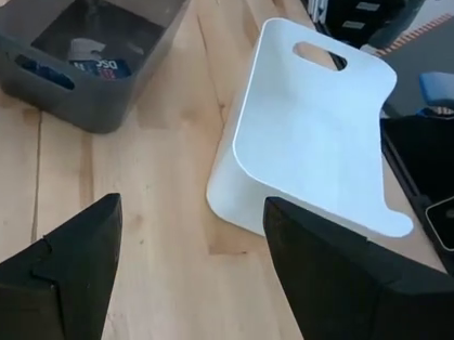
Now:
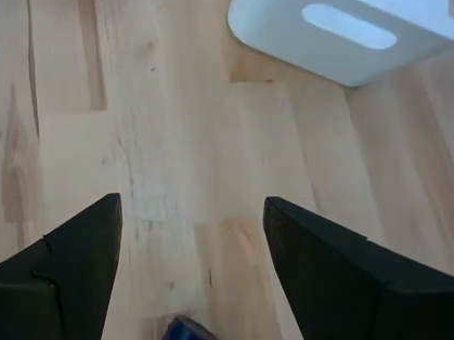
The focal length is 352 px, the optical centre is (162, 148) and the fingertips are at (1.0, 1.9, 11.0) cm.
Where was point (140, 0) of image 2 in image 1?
[132, 179]
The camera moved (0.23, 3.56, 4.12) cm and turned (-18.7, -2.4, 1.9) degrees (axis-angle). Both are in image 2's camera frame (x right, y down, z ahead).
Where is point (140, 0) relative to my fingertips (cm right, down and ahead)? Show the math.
In image 1: (132, 179)
Lens distortion: small
Without the rotation = (132, 179) rotated by (18.7, 2.4, -1.9) degrees = (145, 63)
Shift in y = 63 - 0 = 63 px
Pixels from centre = 63 - 148 = -85 px
Depth = (focal length * move down - pixels from centre * move ahead) / shift = (352 * 3.56 - (-85) * 4.12) / 63 = (1253.12 - (-350.2)) / 63 = 1603.32 / 63 = 25.4 cm
Right of the camera = (x - centre x) * depth / focal length = (140 - 162) * 25.4 / 352 = -1.6 cm
Down from the camera = (y - centre y) * depth / focal length = (0 - 148) * 25.4 / 352 = -10.7 cm
Offset = (right, down, depth) - fingertips = (-1.6, -10.7, 25.4) - (1.0, 1.9, 11.0) = (-2.6, -12.6, 14.4) cm
If I closed now, would that point be between the fingertips? no
